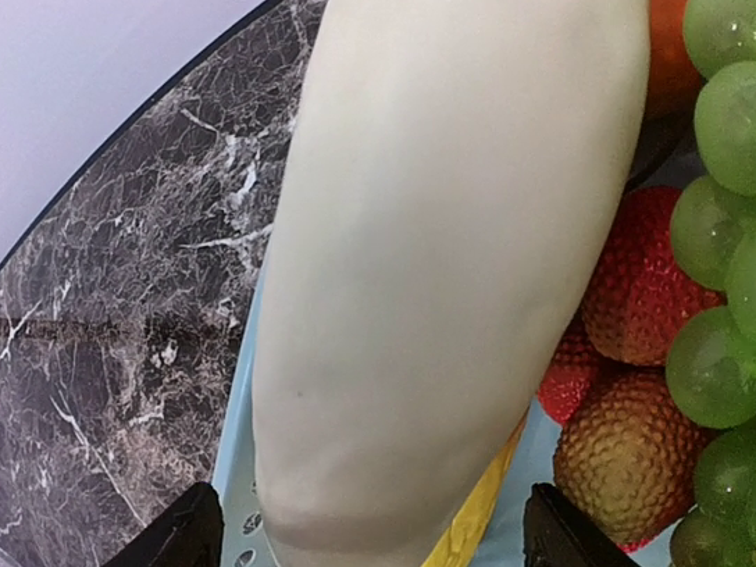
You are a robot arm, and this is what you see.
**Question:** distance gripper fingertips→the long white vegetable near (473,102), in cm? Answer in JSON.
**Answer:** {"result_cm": 8.3}

